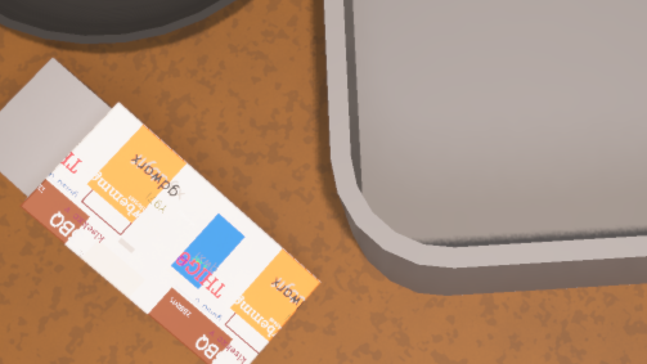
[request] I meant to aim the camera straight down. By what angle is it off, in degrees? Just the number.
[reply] 12
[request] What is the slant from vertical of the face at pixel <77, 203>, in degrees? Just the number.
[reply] 69
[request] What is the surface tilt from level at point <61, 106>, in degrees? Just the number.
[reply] 0
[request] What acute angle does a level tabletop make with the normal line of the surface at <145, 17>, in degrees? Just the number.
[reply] 45
